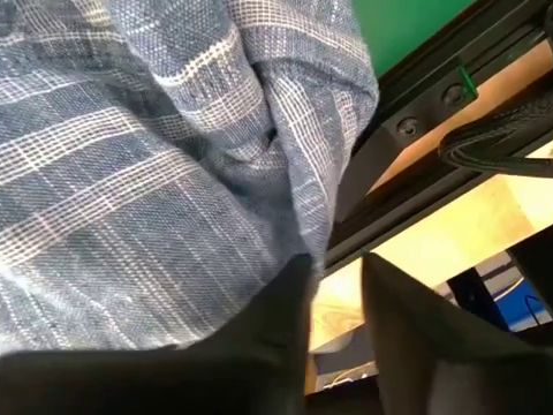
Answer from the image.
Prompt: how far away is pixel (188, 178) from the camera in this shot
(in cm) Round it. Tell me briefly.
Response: Seen from the camera, pixel (188, 178) lies at a depth of 11 cm.

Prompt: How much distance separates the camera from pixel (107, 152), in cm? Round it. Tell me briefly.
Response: Relative to the camera, pixel (107, 152) sits at a depth of 11 cm.

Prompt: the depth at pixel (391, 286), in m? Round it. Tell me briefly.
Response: Looking through the camera, pixel (391, 286) is about 0.08 m away.

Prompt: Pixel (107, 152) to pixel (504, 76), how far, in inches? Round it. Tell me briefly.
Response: The 3D distance between pixel (107, 152) and pixel (504, 76) comes to 6 in.

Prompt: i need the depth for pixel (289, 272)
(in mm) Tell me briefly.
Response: From the lens, pixel (289, 272) is about 86 mm away.

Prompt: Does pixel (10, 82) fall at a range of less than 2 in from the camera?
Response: nope

